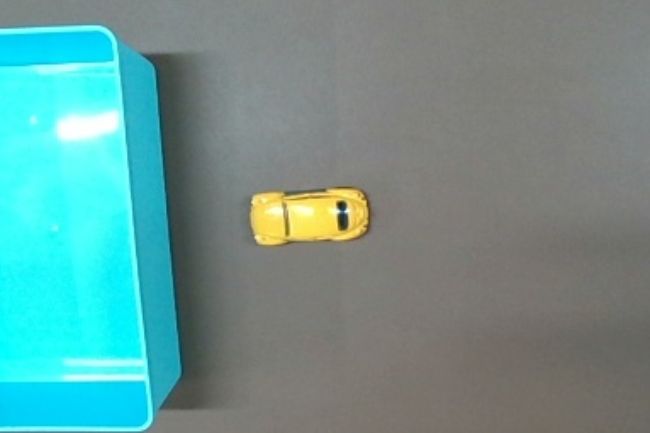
what length is the yellow beetle car
Answer in a sentence.
Measured along its longest side, the yellow beetle car is about 10.3 centimeters.

Tell me how wide the yellow beetle car is. Answer in a sentence.
Width-wise, the yellow beetle car comes in at 4.3 centimeters.

Quick one: depth of the yellow beetle car? Answer in a sentence.
The depth of the yellow beetle car is 57.4 centimeters.

